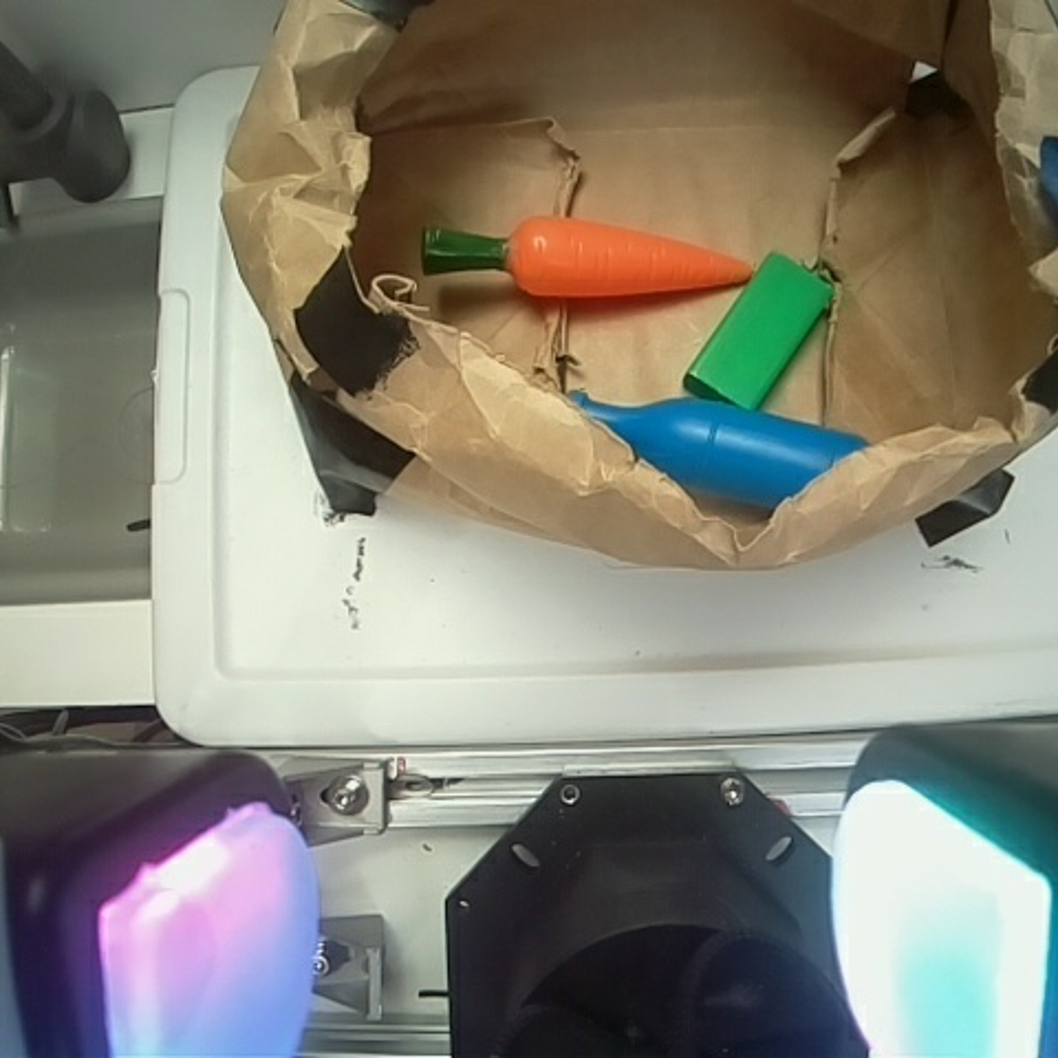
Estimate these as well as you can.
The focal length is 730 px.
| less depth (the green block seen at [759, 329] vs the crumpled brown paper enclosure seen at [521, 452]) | crumpled brown paper enclosure |
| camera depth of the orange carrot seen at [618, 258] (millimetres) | 271 |
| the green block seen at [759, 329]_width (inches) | 1.2 |
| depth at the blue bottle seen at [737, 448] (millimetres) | 259 |
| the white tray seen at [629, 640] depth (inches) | 11.4 |
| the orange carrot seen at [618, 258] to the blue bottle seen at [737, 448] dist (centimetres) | 8.5 |
